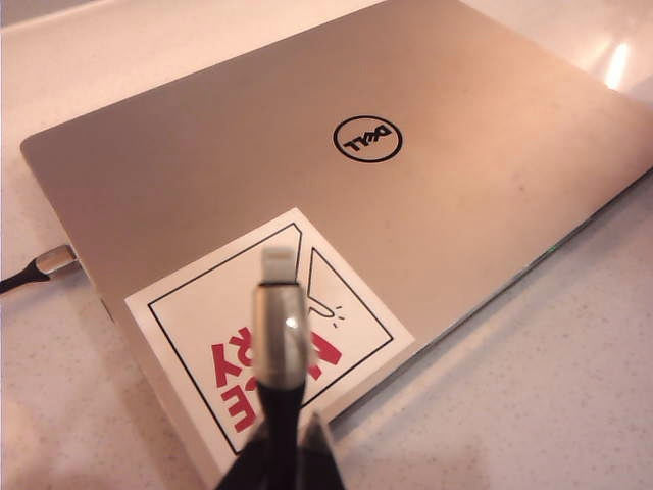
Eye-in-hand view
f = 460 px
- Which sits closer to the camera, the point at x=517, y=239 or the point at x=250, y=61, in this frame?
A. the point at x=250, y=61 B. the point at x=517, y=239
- B.
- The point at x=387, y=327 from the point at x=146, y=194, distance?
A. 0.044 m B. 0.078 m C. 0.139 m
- C.
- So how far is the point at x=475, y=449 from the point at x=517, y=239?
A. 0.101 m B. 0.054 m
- A.
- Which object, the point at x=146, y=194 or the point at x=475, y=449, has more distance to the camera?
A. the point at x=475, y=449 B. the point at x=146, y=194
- B.
